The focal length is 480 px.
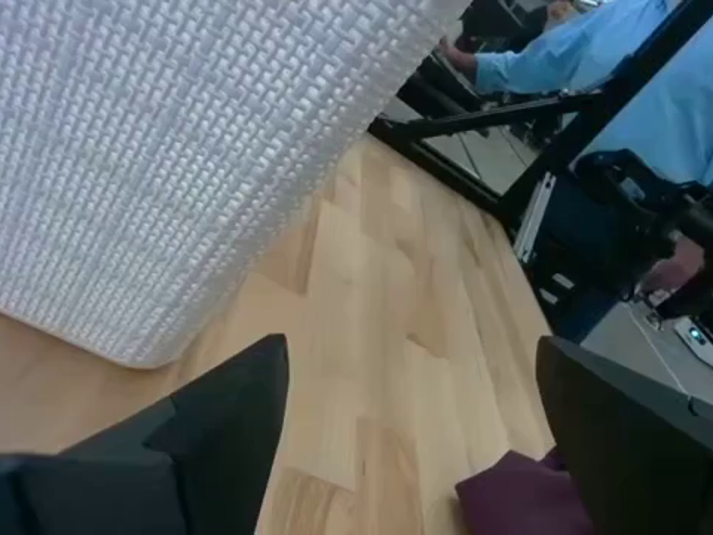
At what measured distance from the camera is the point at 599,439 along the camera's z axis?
80mm

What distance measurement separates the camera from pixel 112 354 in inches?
7.19

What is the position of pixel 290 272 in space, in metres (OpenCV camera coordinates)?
(-0.037, 0.003, 0.276)

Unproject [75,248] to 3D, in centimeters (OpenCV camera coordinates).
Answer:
(-9.5, -0.6, 16.4)

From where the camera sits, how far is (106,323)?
0.177 meters

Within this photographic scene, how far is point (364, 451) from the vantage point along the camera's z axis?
0.224 meters

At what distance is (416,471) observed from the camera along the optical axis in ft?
0.768

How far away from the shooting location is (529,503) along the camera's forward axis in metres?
0.233

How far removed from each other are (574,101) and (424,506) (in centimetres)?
69.4

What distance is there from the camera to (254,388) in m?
0.082

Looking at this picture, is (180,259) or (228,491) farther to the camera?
(180,259)

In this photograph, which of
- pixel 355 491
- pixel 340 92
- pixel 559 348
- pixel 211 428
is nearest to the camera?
pixel 211 428

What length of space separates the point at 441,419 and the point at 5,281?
215 mm

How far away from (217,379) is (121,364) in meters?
0.123

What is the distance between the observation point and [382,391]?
10.12 inches

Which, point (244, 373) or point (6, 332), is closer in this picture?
point (244, 373)

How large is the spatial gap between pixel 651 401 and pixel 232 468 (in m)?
0.065

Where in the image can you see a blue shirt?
(694, 89)
